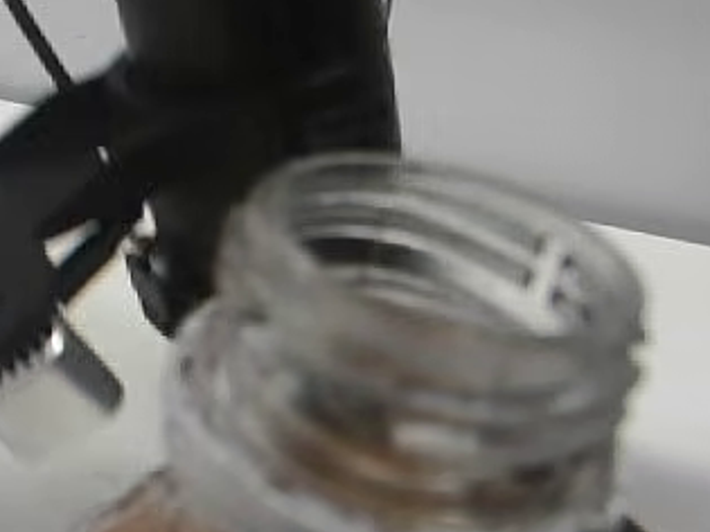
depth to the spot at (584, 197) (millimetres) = 671
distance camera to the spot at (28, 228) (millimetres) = 230
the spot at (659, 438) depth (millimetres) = 453
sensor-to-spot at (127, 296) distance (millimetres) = 494
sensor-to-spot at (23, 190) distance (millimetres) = 232
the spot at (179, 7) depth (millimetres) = 218
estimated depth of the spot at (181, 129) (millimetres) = 229
